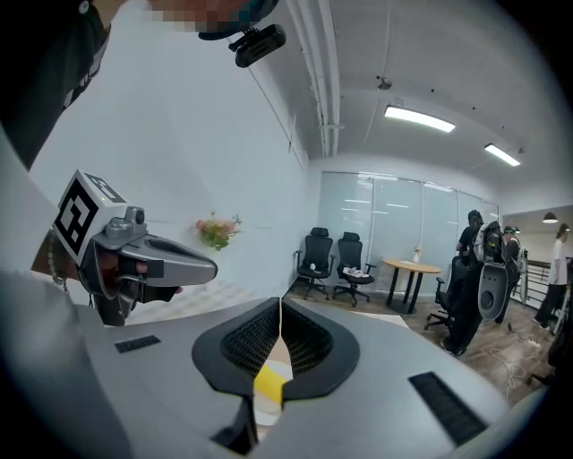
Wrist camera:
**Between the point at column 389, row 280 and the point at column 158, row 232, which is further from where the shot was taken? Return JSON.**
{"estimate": "point at column 389, row 280"}

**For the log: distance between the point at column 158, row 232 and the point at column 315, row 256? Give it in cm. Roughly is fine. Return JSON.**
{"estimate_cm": 213}

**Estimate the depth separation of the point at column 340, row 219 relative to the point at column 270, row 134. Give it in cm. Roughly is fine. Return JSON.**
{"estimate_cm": 134}

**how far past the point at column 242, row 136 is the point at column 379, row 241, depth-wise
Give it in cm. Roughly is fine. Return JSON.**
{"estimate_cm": 143}

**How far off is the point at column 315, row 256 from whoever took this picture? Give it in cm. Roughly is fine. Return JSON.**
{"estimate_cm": 223}

